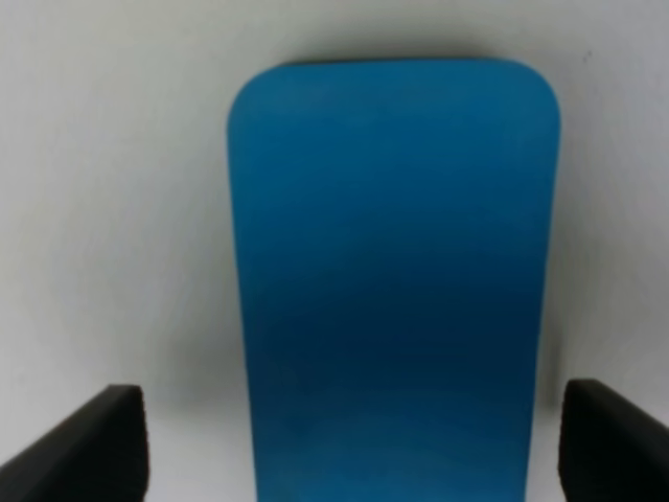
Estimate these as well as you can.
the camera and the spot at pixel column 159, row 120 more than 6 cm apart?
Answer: Yes
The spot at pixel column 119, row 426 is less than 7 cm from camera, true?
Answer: No
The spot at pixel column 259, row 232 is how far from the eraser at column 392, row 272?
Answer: Best guess: 2.3 cm.
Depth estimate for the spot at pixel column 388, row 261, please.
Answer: 10.3 cm.
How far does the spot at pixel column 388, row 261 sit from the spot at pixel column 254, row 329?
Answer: It's about 2.6 cm.
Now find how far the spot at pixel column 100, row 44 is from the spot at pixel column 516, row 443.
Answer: Somewhere around 10.1 cm.
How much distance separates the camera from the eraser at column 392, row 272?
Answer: About 10.4 cm.
